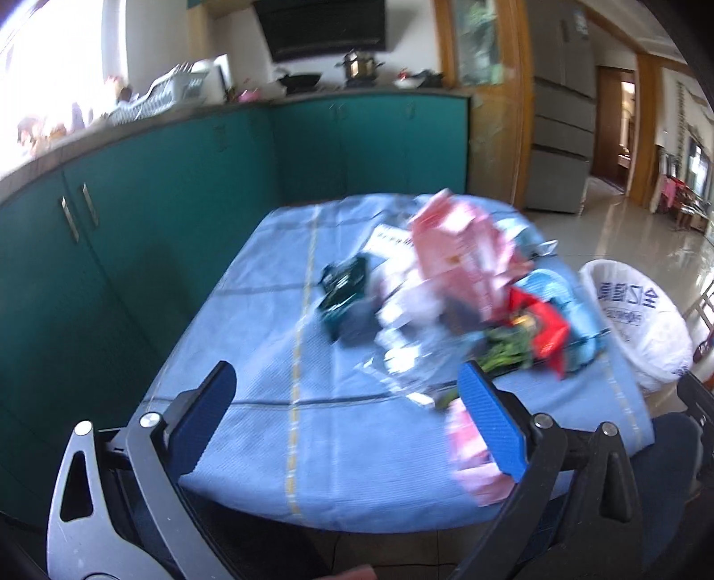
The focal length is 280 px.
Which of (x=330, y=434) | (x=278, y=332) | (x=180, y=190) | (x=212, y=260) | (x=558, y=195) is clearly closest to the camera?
(x=330, y=434)

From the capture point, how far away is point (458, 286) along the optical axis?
235mm

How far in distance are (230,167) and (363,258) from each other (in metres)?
1.04

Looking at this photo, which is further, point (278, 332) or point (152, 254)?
point (152, 254)

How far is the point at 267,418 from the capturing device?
20.5 cm

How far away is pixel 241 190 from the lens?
3.780 ft

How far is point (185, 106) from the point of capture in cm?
74.1

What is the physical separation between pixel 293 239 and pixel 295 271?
93mm

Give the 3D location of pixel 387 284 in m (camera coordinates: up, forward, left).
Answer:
(0.002, 0.260, -0.040)

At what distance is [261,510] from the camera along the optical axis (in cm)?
14.8

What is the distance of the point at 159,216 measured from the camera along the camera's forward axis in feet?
2.00

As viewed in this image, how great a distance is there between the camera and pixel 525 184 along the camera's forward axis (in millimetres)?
1188

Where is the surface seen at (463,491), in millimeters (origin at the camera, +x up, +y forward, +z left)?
(-143, 139, -83)

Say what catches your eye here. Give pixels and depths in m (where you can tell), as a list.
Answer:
- blue cloth (268, 446): 0.184 m
- grey fridge (562, 147): 1.299 m
- pink wrapper (473, 460)
- pink carton (455, 250): 0.219 m
- dark teal wrapper (346, 286): 0.252 m
- red packet (545, 326): 0.186 m

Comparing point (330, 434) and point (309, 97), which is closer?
point (330, 434)

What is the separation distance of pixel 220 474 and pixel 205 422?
0.14 metres

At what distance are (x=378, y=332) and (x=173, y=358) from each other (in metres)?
0.23

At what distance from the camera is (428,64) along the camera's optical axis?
1588mm
